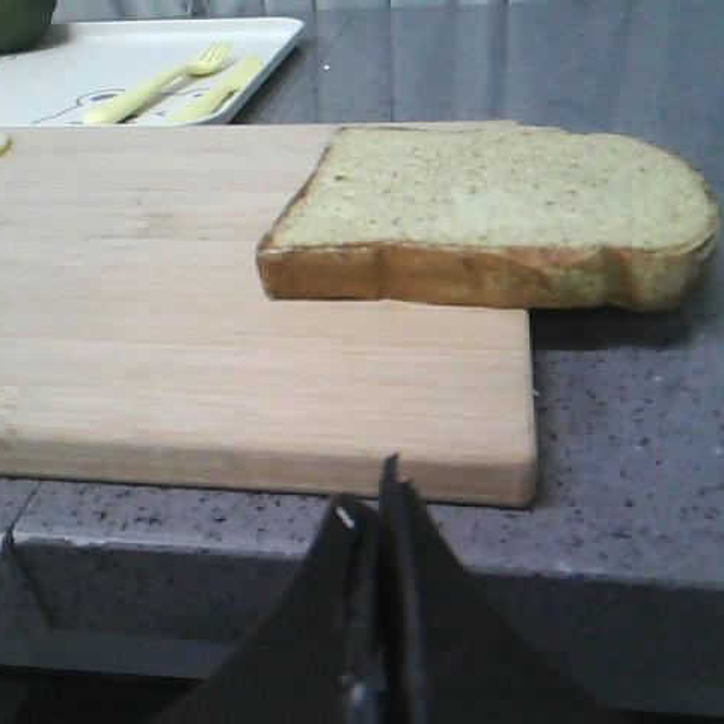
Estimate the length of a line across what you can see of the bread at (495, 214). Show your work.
Real size ~ 14.0 cm
Edges: (287, 206), (718, 224)
Size in pixels = sqrt((718 - 287)**2 + (224 - 206)**2) = 431 px
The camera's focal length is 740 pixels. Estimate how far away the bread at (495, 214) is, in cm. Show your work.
Depth = focal length * real size / size in pixels = 740 * 14.0 / 431 = 24.0 cm
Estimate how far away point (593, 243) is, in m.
0.223
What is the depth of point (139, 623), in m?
0.196
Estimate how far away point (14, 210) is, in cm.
31.5
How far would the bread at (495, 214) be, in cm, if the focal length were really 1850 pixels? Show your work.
Depth = focal length * real size / size in pixels = 1850 * 14.0 / 431 = 60.1 cm
